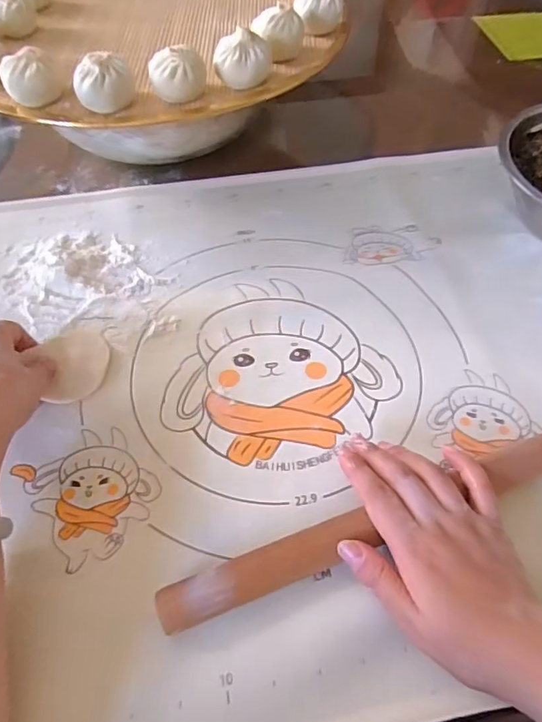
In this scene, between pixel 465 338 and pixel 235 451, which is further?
pixel 465 338

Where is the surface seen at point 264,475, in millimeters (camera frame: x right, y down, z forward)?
(-5, 79, 354)

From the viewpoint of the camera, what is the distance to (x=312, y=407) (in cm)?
38.5

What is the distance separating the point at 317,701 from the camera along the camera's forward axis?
0.901ft

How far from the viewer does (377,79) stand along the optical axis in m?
0.735

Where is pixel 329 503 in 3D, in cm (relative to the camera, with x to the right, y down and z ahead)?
(3.9, 9.5, 34.2)

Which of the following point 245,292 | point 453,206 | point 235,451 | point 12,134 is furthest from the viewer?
point 12,134

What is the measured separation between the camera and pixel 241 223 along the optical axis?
1.668 ft

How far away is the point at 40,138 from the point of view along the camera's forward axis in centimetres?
59.1

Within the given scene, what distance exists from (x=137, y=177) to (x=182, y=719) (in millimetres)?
492

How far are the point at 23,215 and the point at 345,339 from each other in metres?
0.350

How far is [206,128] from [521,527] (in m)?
0.434

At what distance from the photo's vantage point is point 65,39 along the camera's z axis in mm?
474

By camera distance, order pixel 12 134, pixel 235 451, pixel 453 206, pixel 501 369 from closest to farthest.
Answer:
pixel 235 451 → pixel 501 369 → pixel 453 206 → pixel 12 134

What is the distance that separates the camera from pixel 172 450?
1.201 ft

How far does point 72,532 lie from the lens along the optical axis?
1.091 ft

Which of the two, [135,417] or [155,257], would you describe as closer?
[135,417]

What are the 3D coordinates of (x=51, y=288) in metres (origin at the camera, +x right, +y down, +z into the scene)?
(-0.194, -0.064, 0.452)

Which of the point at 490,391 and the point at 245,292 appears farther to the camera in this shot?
the point at 245,292

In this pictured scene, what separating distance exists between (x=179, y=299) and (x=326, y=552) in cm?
24.8

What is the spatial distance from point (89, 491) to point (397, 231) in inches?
14.10

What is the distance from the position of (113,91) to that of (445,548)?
15.50 inches

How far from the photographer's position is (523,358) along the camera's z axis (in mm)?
405
